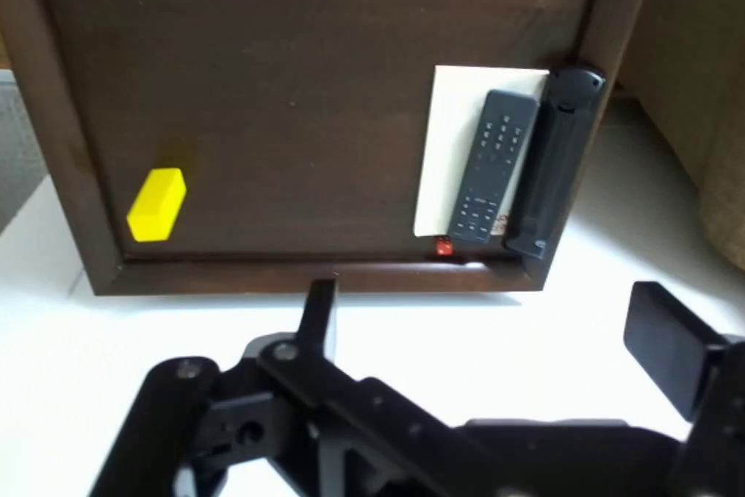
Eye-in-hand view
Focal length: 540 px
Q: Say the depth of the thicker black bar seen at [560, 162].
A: 19.9 inches.
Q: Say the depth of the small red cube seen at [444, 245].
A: 23.3 inches.
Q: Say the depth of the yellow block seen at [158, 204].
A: 19.6 inches.
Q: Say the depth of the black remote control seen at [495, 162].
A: 20.1 inches.
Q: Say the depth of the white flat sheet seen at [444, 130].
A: 20.4 inches.
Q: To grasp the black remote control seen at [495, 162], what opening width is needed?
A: About 1.8 inches.
